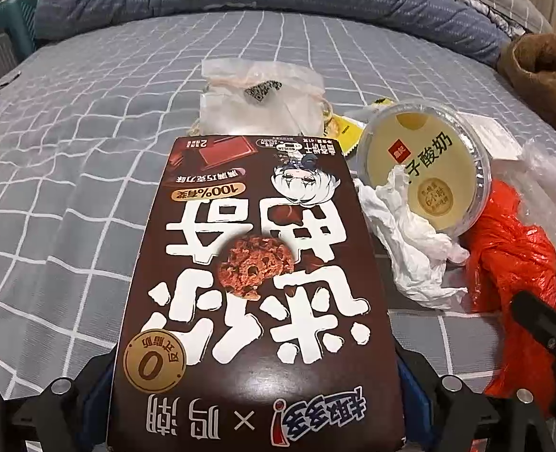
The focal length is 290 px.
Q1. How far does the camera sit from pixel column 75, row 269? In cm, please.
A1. Somewhere near 13.7 cm.

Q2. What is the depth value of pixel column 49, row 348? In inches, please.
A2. Looks like 4.2 in.

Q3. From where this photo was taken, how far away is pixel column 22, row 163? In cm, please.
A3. About 20.2 cm from the camera.

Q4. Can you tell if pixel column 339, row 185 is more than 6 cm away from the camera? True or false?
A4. true

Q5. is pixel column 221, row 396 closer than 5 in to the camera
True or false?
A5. true

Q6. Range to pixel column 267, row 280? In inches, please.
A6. 3.8 in from the camera.

